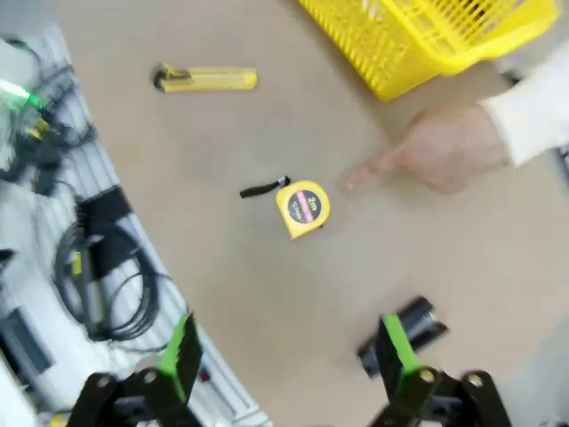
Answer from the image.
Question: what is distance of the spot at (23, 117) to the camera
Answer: 50.7 cm

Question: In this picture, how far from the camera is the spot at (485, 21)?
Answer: 32.6 cm

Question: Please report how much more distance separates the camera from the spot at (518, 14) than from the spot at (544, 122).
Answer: 5.8 cm

